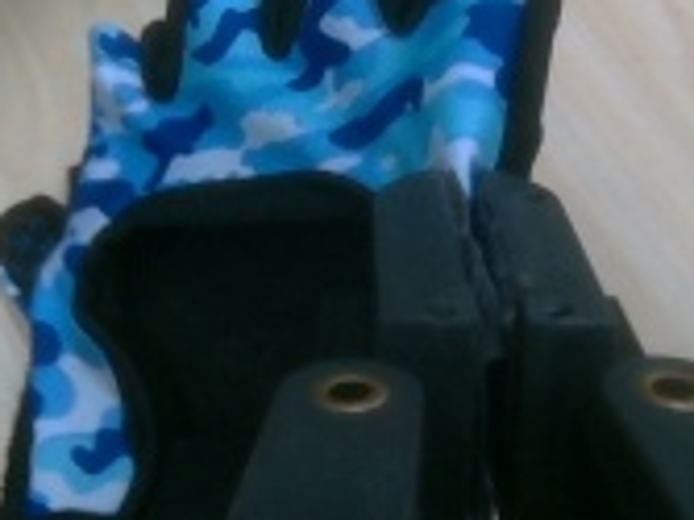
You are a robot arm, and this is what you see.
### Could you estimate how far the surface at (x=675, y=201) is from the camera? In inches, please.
Relative to the camera, the surface at (x=675, y=201) sits at a depth of 9.5 in.

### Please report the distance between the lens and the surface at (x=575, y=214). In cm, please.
Seen from the camera, the surface at (x=575, y=214) lies at a depth of 23.7 cm.

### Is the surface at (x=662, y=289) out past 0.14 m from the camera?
yep

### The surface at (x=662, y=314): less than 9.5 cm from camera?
nope

